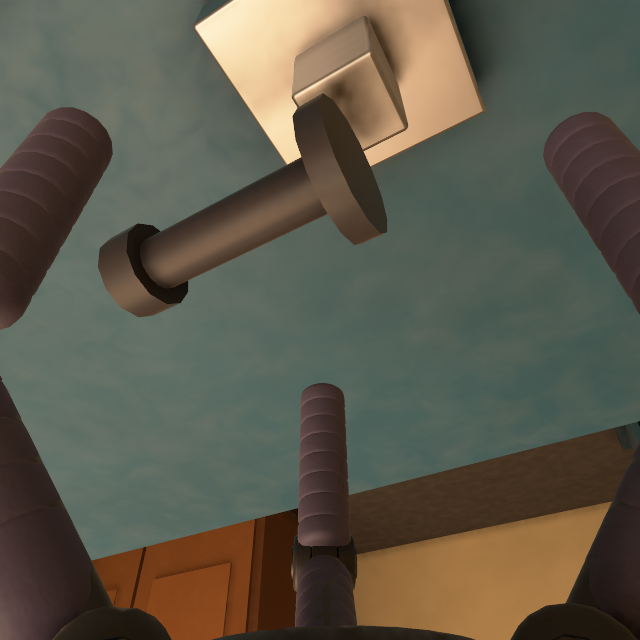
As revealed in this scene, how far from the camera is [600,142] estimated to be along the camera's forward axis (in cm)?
9.5

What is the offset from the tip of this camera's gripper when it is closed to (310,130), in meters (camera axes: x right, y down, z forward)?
(-0.004, -0.042, 0.036)

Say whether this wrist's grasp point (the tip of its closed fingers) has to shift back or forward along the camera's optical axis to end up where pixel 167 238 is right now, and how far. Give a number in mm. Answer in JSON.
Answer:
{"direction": "forward", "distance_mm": 74}

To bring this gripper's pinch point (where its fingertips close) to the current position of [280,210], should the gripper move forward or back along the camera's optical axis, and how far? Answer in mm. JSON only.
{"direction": "forward", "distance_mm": 57}

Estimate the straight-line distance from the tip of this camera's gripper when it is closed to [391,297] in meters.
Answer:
0.259

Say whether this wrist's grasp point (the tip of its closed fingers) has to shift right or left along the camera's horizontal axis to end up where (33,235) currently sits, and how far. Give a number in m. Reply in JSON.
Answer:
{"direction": "left", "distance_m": 0.044}

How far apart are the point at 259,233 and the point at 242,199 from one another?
13 mm

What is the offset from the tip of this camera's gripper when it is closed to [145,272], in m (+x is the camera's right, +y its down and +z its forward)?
(-0.069, -0.001, 0.078)

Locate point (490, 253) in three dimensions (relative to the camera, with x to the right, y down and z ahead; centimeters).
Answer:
(11.4, -4.4, 35.4)

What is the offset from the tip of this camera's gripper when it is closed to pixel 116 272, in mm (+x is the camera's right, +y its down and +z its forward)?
(-80, -1, 75)

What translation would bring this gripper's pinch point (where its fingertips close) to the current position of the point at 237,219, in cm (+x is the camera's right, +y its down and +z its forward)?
(-3.1, -1.9, 6.2)

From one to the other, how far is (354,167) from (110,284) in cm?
10.3

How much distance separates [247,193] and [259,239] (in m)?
0.017

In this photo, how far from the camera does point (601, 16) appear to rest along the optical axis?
0.824 feet

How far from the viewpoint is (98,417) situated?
493 mm

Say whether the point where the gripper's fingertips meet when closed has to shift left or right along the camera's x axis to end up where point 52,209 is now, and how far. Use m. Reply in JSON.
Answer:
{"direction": "left", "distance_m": 0.044}

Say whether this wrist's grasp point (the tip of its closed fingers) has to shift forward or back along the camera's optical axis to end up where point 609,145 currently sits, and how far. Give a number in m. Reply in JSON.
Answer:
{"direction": "back", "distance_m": 0.036}

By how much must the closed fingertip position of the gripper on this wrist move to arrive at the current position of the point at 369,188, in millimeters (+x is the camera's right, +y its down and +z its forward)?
(16, -30, 63)

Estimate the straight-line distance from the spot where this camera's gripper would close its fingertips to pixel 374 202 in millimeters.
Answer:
69

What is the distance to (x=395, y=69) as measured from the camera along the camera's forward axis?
241 millimetres
